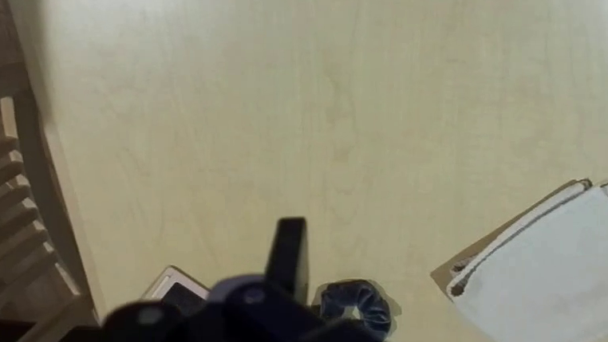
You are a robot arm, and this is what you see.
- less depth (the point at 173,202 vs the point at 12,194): the point at 173,202
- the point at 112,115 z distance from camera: 27.8 inches
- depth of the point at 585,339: 26.8 inches
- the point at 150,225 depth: 30.0 inches
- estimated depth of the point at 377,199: 26.5 inches
